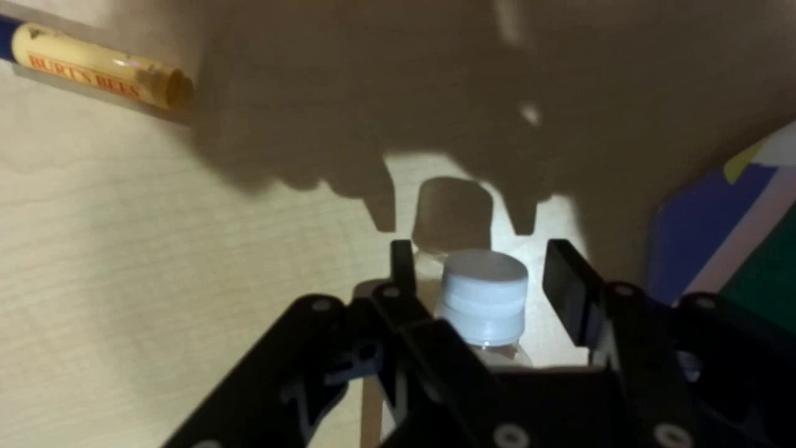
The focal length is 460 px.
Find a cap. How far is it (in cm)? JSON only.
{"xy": [485, 275], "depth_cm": 16.1}
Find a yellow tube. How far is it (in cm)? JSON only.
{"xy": [139, 78], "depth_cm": 16.4}
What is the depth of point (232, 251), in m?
0.20
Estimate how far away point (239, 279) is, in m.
0.21
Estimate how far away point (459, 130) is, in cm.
18.4
